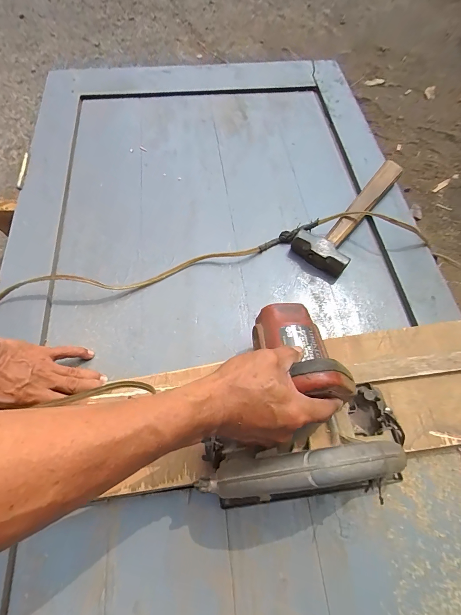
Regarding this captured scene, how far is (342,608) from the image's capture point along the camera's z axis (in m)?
0.370

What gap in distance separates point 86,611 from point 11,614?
0.276 ft

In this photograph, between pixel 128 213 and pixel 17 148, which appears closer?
pixel 128 213

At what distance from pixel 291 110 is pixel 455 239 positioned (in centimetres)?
57.1

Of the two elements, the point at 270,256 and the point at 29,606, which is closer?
the point at 29,606

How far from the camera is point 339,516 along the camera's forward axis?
16.04 inches

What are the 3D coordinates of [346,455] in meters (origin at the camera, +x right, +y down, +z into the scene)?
(0.101, 0.129, 0.271)

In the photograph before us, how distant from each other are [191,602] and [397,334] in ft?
1.508

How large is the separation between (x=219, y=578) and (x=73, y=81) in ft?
3.750

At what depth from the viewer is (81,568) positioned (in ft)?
1.252

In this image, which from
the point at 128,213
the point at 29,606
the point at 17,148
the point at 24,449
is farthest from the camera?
the point at 17,148

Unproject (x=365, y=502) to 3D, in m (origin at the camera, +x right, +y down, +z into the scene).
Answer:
(0.180, 0.259, 0.415)

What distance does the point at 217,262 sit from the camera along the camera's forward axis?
58.0 centimetres

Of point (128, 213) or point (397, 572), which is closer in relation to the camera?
point (397, 572)

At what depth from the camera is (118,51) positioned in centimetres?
135.3

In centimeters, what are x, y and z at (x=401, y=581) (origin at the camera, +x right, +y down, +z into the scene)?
(20.9, 33.6, 38.2)

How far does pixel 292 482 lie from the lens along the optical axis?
270 millimetres

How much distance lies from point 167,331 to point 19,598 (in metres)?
0.365

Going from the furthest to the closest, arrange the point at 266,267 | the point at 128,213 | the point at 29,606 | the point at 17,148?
the point at 17,148, the point at 128,213, the point at 266,267, the point at 29,606

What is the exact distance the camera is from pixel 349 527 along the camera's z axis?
0.404 meters

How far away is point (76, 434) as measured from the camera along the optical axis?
20.3cm

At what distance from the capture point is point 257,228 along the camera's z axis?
622 mm

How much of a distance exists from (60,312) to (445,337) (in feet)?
2.092
